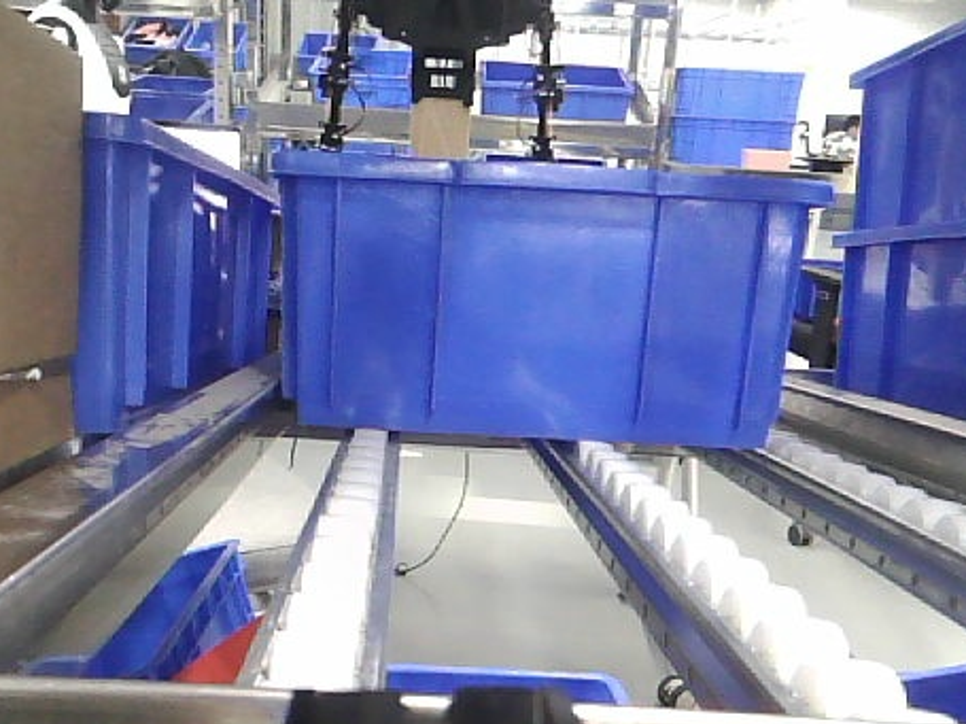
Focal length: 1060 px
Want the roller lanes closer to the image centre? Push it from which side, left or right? right
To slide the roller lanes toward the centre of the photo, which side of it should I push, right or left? right
